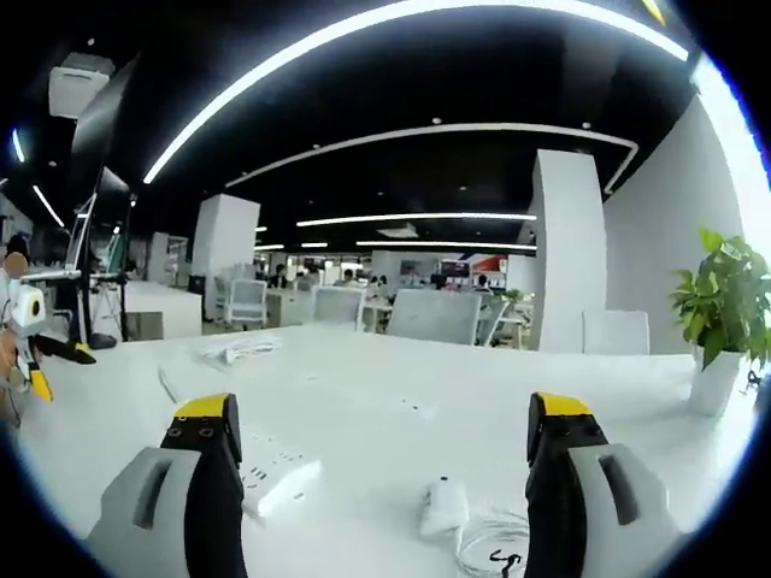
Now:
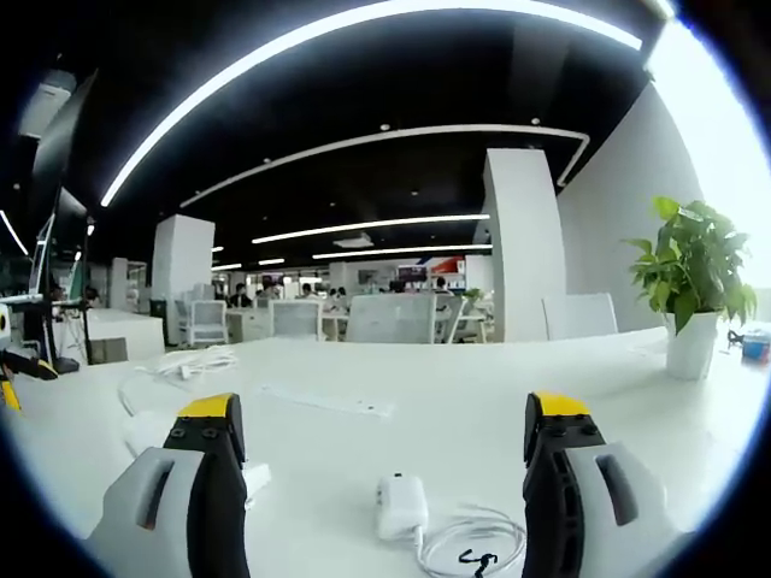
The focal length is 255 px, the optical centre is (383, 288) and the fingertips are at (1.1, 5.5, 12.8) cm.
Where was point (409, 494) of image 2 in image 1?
[454, 498]
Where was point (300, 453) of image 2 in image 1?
[348, 449]
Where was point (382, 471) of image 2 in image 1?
[428, 473]
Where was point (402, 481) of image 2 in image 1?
[448, 484]
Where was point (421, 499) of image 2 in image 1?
[463, 502]
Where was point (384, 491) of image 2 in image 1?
[433, 494]
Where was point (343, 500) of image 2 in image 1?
[389, 498]
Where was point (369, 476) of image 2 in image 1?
[414, 476]
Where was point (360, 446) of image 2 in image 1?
[406, 445]
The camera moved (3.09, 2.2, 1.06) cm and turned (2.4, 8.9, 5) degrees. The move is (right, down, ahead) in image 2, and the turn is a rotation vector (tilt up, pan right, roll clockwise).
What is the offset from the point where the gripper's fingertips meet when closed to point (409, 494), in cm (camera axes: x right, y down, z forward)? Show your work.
In image 1: (454, 498)
Lens distortion: too large to triangulate
Depth by eye: about 13.8 cm
Right of the camera: about 1.8 cm
Down from the camera: about 14.8 cm
From the fingertips = (right, down, depth) - fingertips = (1.8, 14.8, 13.8) - (1.1, 5.5, 12.8) = (0.7, 9.3, 1.0) cm
Would the fingertips close on that exact spot? no
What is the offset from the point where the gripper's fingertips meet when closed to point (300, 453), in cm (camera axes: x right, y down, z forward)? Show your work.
In image 1: (348, 449)
Lens distortion: too large to triangulate
Depth by eye: about 23.9 cm
Right of the camera: about -9.6 cm
Down from the camera: about 19.1 cm
From the fingertips = (right, down, depth) - fingertips = (-9.6, 19.1, 23.9) - (1.1, 5.5, 12.8) = (-10.7, 13.6, 11.1) cm
Would the fingertips close on that exact spot? no
